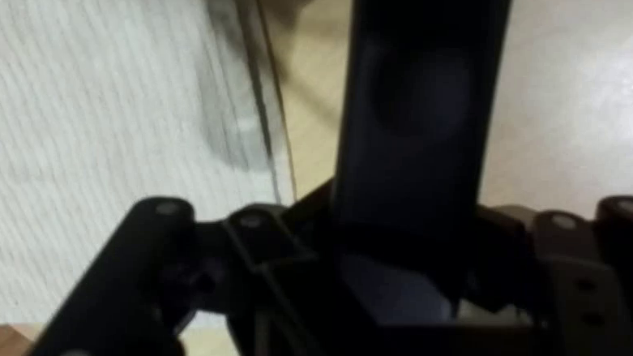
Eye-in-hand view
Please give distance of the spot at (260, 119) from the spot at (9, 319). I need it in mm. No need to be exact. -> Around 192 millimetres.
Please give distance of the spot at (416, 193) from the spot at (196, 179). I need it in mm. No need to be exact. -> Around 137 millimetres.
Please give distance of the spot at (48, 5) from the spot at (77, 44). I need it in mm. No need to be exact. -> Around 18 millimetres.
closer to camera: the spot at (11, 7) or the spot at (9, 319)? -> It's the spot at (11, 7).
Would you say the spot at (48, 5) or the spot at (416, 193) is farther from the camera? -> The spot at (48, 5), I'd say.
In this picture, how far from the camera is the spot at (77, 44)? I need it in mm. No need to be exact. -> It's roughly 219 millimetres from the lens.
